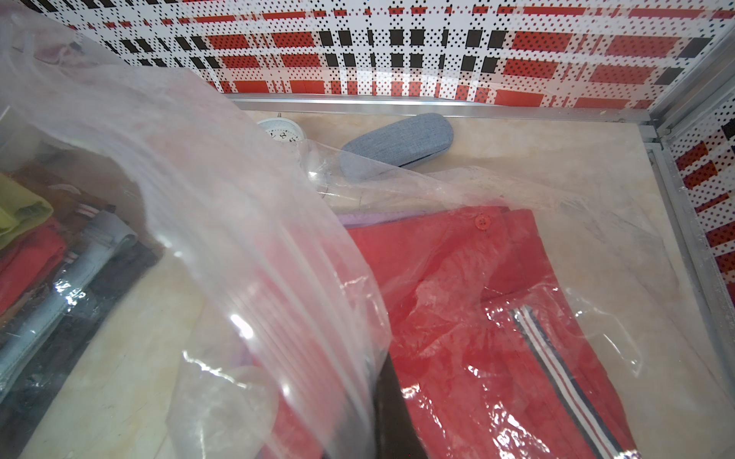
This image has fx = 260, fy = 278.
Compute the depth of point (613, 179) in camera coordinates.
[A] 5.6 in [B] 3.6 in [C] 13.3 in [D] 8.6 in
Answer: [C]
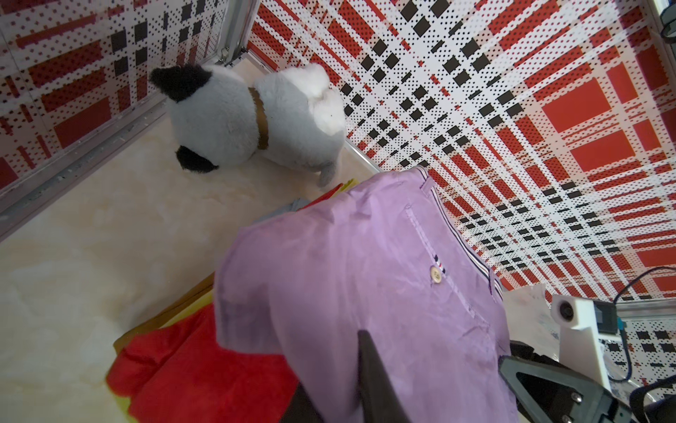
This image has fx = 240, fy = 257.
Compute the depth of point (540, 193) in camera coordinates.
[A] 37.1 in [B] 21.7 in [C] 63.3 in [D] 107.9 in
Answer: [B]
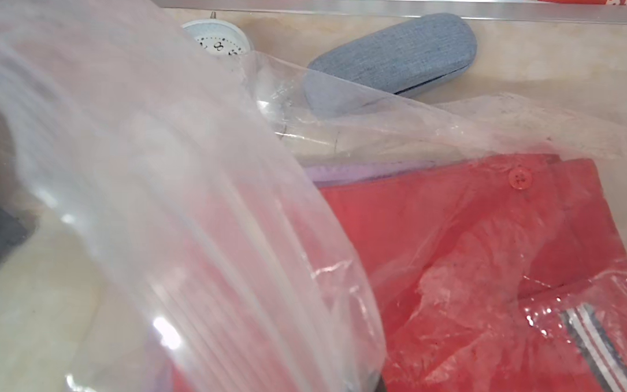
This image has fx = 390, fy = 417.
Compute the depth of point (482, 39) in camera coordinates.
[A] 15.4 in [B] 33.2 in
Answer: [A]
